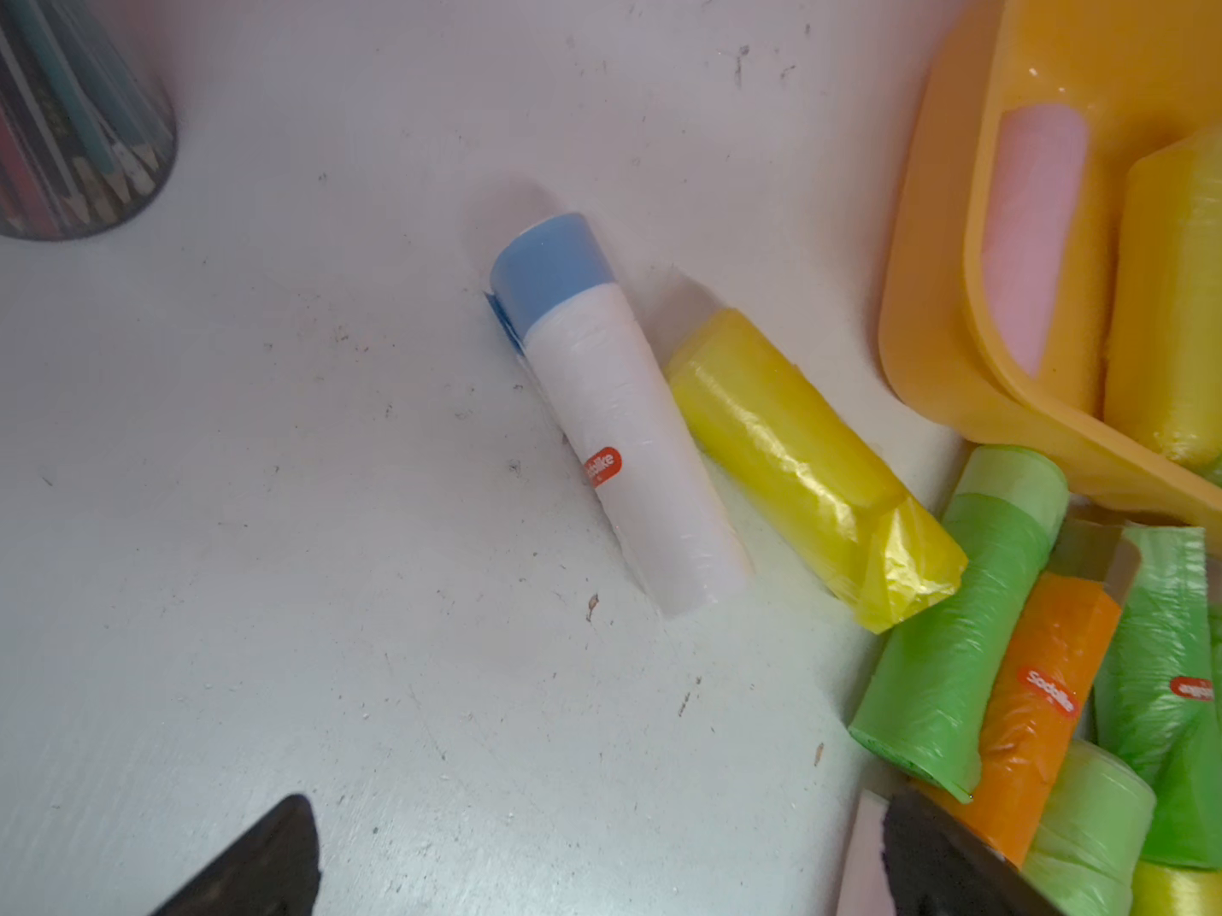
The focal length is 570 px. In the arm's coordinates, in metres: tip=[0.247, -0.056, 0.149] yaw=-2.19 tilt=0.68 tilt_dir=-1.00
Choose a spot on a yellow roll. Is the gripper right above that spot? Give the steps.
Yellow roll: pixel (822, 485)
Spot straight below the gripper: (493, 695)
Error right in the image ≈ 0.117 m
Error up in the image ≈ 0.075 m
Image right, in the arm's axes = (cos(yaw), sin(yaw)) = (cos(-2.19), sin(-2.19)) = (-0.580, -0.814)
Image up, in the arm's axes = (-sin(yaw), cos(yaw)) = (0.814, -0.580)
Move = error right × image right + error up × image up = 0.117 × (-0.580, -0.814) + 0.075 × (0.814, -0.580) = (-0.007, -0.139) m
Goal = tip + move = (0.247, -0.056) + (-0.007, -0.139) = (0.240, -0.195) m
Distance to move = √((-0.007)² + (-0.139)²) = 0.139 m
Lined up (within 0.02 m)? 0.139 ≥ 0.02, so no
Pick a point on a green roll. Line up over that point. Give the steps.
Green roll: pixel (919, 717)
Spot straight below the gripper: (493, 695)
Error right in the image ≈ 0.165 m
Error up in the image ≈ -0.009 m
Image right, in the arm's axes = (cos(yaw), sin(yaw)) = (cos(-2.19), sin(-2.19)) = (-0.580, -0.814)
Image up, in the arm's axes = (-sin(yaw), cos(yaw)) = (0.814, -0.580)
Move = error right × image right + error up × image up = 0.165 × (-0.580, -0.814) + (-0.009) × (0.814, -0.580) = (-0.103, -0.129) m
Goal = tip + move = (0.247, -0.056) + (-0.103, -0.129) = (0.144, -0.185) m
Distance to move = √((-0.103)² + (-0.129)²) = 0.165 m
Lined up already (within 0.02 m)? 0.165 ≥ 0.02, so no
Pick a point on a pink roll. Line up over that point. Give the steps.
Pink roll: pixel (1032, 183)
Spot straight below the gripper: (493, 695)
Error right in the image ≈ 0.242 m
Error up in the image ≈ 0.218 m
Image right, in the arm's axes = (cos(yaw), sin(yaw)) = (cos(-2.19), sin(-2.19)) = (-0.580, -0.814)
Image up, in the arm's axes = (-sin(yaw), cos(yaw)) = (0.814, -0.580)
Move = error right × image right + error up × image up = 0.242 × (-0.580, -0.814) + 0.218 × (0.814, -0.580) = (0.037, -0.323) m
Goal = tip + move = (0.247, -0.056) + (0.037, -0.323) = (0.284, -0.379) m
Distance to move = √(0.037² + (-0.323)²) = 0.325 m
Lined up already (within 0.02 m)? 0.325 ≥ 0.02, so no
